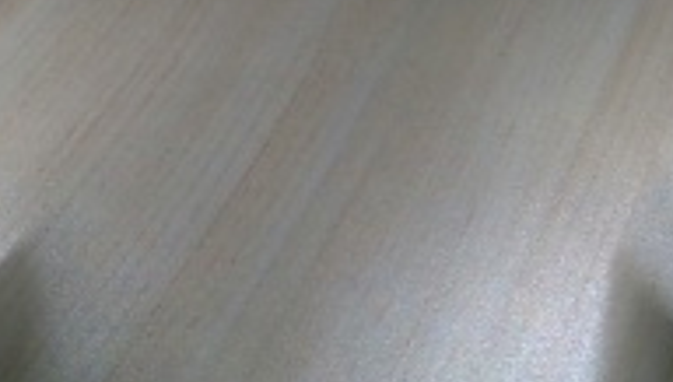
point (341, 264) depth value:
10 cm
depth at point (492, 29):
12 cm
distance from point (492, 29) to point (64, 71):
7 cm
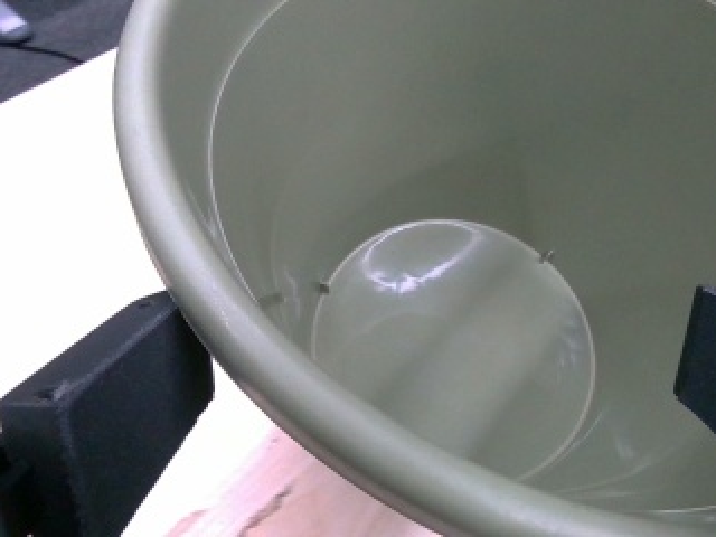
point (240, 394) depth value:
27 cm
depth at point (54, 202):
33 cm
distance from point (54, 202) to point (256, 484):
22 cm
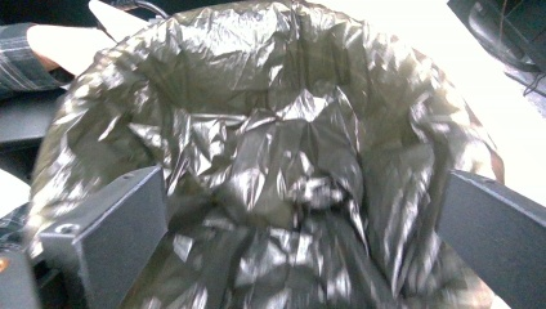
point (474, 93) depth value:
41 cm
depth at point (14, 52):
30 cm
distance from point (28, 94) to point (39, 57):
8 cm
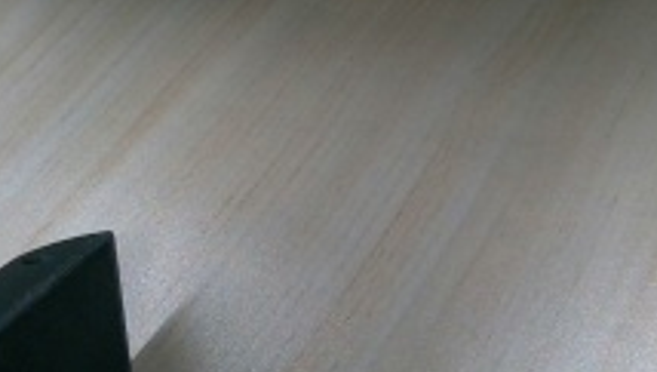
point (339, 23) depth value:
13 cm
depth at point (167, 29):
13 cm
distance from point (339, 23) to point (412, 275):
5 cm
